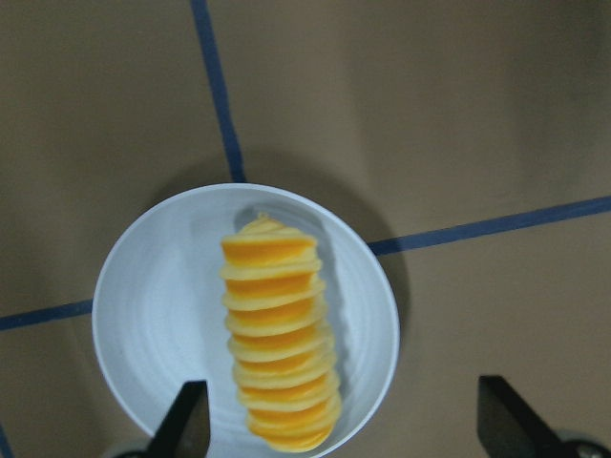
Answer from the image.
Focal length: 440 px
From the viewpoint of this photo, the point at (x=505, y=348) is 300 mm away.
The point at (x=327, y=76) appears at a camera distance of 270 mm.
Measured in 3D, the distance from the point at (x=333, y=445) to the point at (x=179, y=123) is 235 mm.
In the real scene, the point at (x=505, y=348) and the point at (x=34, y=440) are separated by 364 mm, point to point.
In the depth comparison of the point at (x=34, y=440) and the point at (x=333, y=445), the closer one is the point at (x=333, y=445).
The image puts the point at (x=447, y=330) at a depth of 301 mm.
